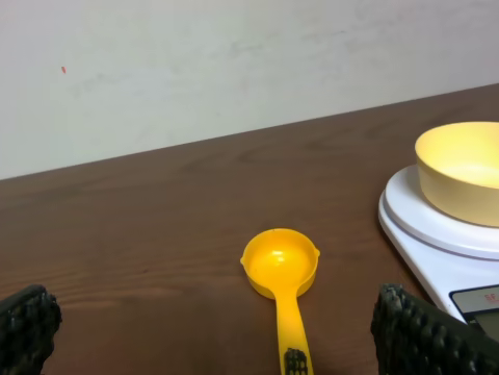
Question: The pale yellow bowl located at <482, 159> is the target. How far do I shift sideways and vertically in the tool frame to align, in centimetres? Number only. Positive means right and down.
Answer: (+25.8, +4.6)

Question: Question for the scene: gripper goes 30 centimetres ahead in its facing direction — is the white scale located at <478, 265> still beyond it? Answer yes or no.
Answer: No.

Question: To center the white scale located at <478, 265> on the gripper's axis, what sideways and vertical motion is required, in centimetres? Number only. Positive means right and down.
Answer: (+20.2, +9.5)

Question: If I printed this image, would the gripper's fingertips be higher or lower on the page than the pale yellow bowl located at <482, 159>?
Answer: Lower.

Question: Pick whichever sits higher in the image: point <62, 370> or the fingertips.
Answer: The fingertips.

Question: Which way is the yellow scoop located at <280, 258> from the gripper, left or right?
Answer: right

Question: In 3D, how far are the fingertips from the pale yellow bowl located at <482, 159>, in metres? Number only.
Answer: 0.351

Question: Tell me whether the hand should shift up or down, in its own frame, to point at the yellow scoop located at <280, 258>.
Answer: down

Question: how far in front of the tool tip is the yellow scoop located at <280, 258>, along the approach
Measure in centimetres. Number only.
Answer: 18.9

